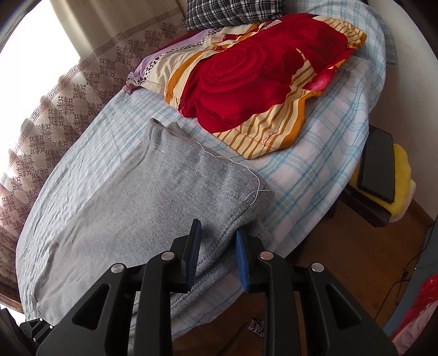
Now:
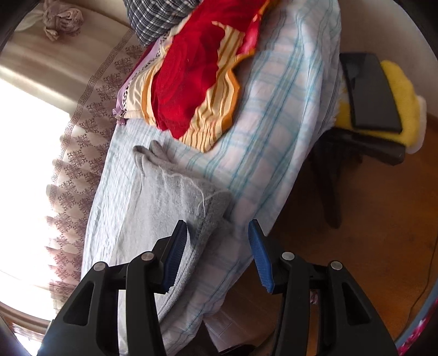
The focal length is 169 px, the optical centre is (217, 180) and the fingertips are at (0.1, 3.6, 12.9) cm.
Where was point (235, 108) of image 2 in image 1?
[297, 133]
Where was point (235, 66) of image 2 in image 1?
[307, 98]
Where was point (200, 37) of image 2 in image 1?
[283, 54]
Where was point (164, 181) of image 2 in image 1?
[201, 159]
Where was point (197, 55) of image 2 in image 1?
[275, 68]
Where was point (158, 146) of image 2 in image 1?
[179, 129]
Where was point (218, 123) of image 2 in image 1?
[278, 139]
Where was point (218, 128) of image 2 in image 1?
[276, 143]
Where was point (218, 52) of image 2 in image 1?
[292, 77]
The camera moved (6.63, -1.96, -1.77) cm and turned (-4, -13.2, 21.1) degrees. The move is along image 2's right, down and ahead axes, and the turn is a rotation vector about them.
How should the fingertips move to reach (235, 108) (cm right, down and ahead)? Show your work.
Same point in image 1: (297, 133)
Lens distortion: too large to triangulate
Estimated depth ≈ 13.7 cm
Right of the camera ≈ 1.6 cm
Down from the camera ≈ -6.3 cm
From the fingertips = (right, down, depth) - fingertips = (1.6, -6.3, 13.7) - (0.1, 3.6, 12.9) = (1.5, -9.9, 0.8) cm
If I closed now, would that point be between the fingertips? no
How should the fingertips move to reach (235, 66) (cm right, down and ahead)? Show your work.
Same point in image 1: (307, 98)
Lens distortion: too large to triangulate
Estimated depth ≈ 14.2 cm
Right of the camera ≈ 1.8 cm
Down from the camera ≈ -11.6 cm
From the fingertips = (right, down, depth) - fingertips = (1.8, -11.6, 14.2) - (0.1, 3.6, 12.9) = (1.7, -15.2, 1.3) cm
If I closed now, would that point be between the fingertips? no
